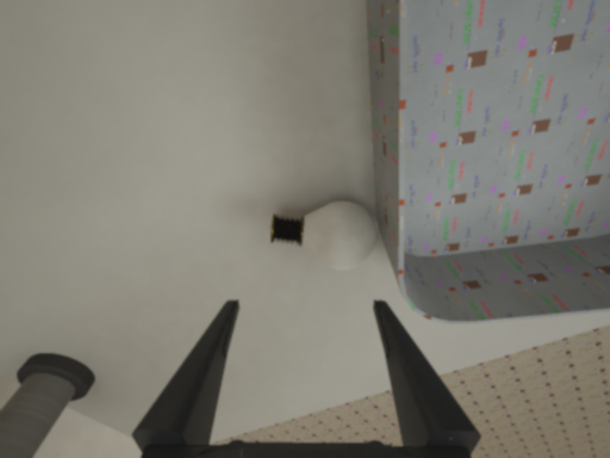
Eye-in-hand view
<question>Check whether the distance from the camera to the spot at pixel (291, 149) exceeds 4.2 inches. Yes or no?</question>
<answer>yes</answer>
<question>how far away is the bin @ (493, 155) from the camera in this shot
Measure in inches. Leave out the unit.</question>
<answer>9.2</answer>
<question>Is the separation between the spot at pixel (131, 0) and the camera under 17 inches? Yes or no?</question>
<answer>yes</answer>
<question>how far away is the bulb @ (331, 234) from the bin @ (493, 155)
Measure in inches. Leave out the unit.</question>
<answer>5.7</answer>
<question>nearer the camera? the spot at pixel (180, 274) or the bulb @ (331, 234)</question>
<answer>bulb @ (331, 234)</answer>
